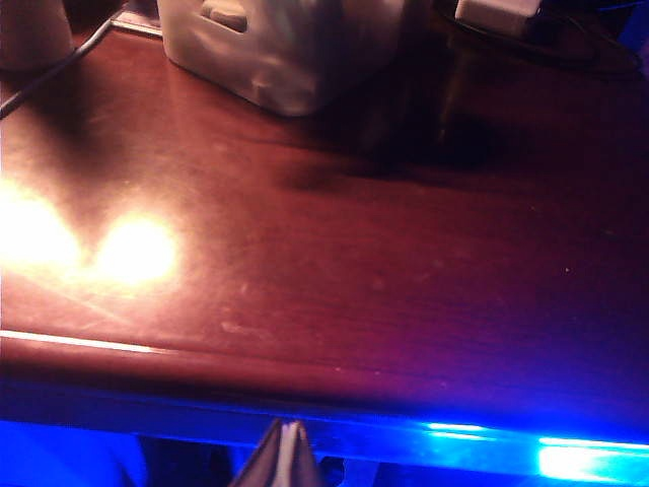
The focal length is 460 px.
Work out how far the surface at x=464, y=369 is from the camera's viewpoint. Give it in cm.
About 21.1 centimetres from the camera.

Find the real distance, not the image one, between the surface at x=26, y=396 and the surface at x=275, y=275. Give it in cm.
I get 12.1 centimetres.

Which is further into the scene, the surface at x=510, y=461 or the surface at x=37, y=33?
I think the surface at x=37, y=33.

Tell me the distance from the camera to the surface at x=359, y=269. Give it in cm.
Roughly 24.5 centimetres from the viewpoint.

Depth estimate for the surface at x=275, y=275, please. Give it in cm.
About 23.7 centimetres.

